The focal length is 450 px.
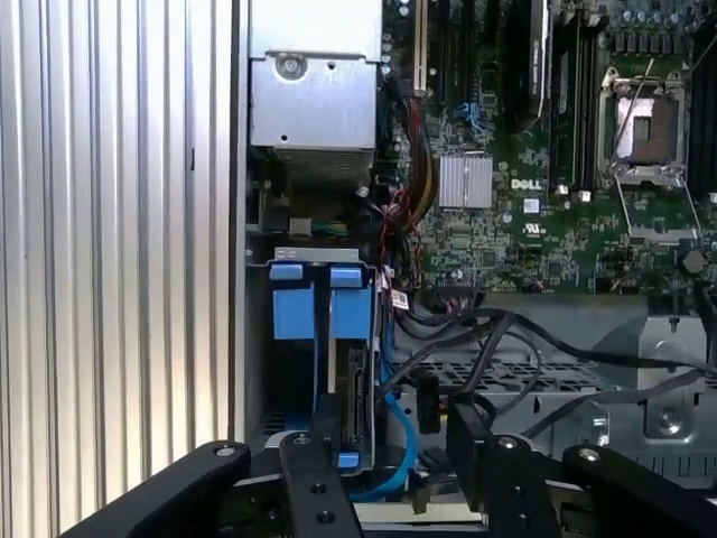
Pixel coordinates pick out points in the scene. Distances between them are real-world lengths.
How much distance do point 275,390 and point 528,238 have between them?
244 millimetres

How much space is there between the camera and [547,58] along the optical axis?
304mm

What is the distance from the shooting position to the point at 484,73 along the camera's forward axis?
0.37 metres

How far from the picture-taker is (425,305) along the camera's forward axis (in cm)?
38.2

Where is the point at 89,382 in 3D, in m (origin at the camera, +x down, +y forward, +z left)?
(0.091, 0.372, 0.228)

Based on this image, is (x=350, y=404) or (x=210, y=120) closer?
(x=350, y=404)

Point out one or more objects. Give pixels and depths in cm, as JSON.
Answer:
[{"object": "disk", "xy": [356, 392], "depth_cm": 24.3}]

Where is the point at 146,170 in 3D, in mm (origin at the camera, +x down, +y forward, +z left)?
(-88, 372, 178)

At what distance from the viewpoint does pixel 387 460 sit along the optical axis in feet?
0.83

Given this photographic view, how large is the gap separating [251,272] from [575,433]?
22.2cm

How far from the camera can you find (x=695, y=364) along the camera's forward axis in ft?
0.95

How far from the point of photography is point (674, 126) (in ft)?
1.26

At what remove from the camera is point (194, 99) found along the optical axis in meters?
0.38

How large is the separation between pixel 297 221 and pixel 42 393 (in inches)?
10.99

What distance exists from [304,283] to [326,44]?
0.397ft

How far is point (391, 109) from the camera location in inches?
13.42

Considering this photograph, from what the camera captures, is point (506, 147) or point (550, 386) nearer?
point (550, 386)
